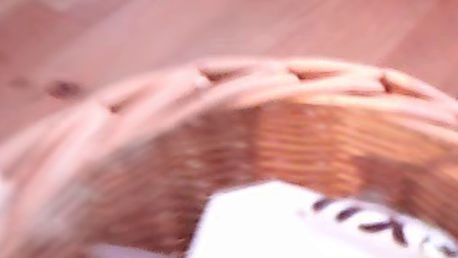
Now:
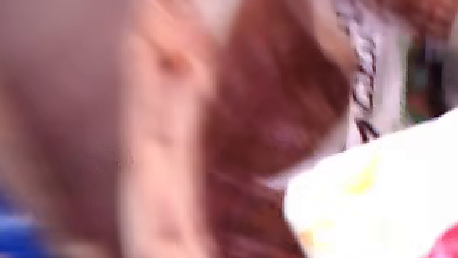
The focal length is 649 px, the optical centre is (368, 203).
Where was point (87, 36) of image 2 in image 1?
out of view
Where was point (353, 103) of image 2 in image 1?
out of view
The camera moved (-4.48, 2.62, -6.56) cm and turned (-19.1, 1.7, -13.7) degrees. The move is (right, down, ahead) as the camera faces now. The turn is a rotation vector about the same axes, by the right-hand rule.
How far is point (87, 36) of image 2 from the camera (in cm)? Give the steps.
Match in image 1: out of view, so can't triangulate
Depth by eye ≈ 30.1 cm
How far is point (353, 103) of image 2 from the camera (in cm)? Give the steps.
Match in image 1: out of view, so can't triangulate
Depth by eye ≈ 22.2 cm
